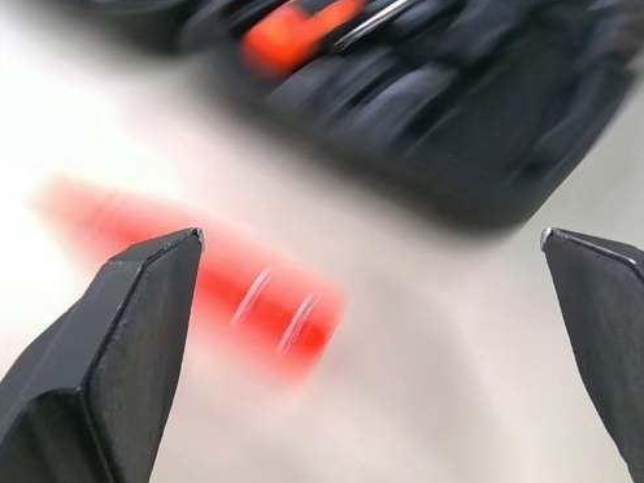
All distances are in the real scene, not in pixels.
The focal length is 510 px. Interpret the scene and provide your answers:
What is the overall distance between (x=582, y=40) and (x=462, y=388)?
0.172 metres

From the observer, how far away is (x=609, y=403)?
0.080 metres

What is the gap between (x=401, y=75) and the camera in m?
0.183

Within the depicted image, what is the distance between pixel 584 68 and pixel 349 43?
3.55 inches

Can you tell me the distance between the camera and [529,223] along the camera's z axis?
17.1 centimetres

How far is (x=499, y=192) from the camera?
149 millimetres

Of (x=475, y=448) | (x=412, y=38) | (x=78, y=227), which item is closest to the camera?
(x=475, y=448)

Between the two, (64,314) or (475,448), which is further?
(475,448)

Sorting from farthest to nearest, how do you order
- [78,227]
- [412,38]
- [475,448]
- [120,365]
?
[412,38] > [78,227] > [475,448] > [120,365]

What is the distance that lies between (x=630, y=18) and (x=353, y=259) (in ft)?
0.556

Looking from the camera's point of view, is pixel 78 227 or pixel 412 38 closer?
pixel 78 227

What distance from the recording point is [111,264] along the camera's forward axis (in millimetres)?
78

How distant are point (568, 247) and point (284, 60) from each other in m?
0.128

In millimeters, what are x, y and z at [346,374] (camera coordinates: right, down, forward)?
(6, 34, 132)

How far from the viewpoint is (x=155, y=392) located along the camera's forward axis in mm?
77

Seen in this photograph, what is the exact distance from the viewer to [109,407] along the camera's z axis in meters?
0.064

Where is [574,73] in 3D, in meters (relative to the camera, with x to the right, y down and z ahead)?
(0.101, -0.067, 0.200)

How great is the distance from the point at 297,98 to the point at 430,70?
51mm

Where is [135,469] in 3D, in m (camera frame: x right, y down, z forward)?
(-0.025, 0.031, 0.070)

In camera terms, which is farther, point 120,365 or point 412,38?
point 412,38

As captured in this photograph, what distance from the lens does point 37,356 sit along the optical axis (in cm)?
6.4

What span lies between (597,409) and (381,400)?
5.6cm

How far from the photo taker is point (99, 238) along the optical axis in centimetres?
14.9
